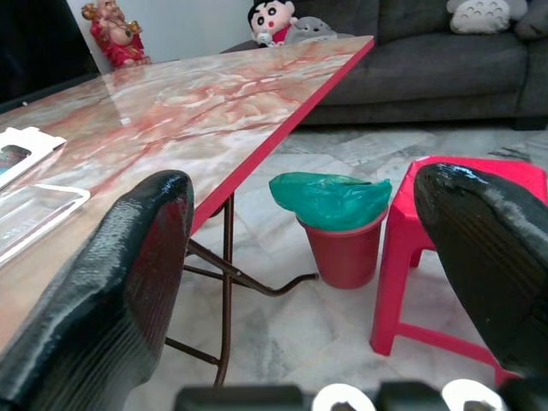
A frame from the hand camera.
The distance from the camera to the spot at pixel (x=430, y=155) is 147.9cm.
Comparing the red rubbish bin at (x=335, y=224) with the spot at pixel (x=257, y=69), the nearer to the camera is the spot at pixel (x=257, y=69).
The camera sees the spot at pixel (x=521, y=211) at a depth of 6.4cm.
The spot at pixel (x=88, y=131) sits 55.1cm from the camera.
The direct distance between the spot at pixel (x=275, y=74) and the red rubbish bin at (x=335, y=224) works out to 41.2cm.
